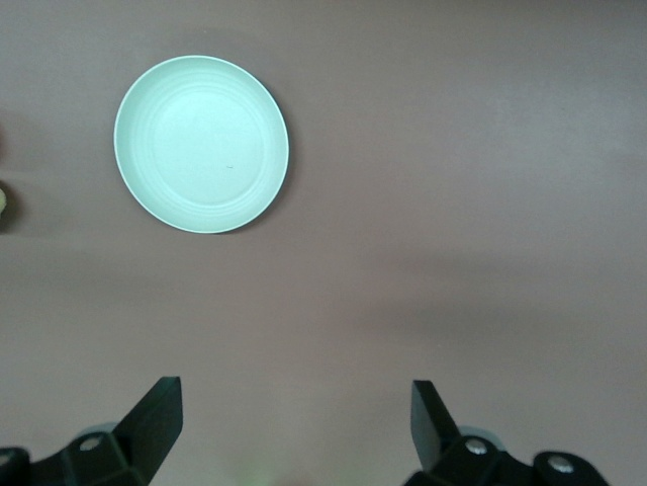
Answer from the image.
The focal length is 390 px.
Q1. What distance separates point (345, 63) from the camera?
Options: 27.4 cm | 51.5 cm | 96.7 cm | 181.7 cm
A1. 51.5 cm

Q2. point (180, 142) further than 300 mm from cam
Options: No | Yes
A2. Yes

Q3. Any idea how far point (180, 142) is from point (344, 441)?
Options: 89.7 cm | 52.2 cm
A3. 52.2 cm

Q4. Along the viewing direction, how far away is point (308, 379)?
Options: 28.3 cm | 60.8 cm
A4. 60.8 cm

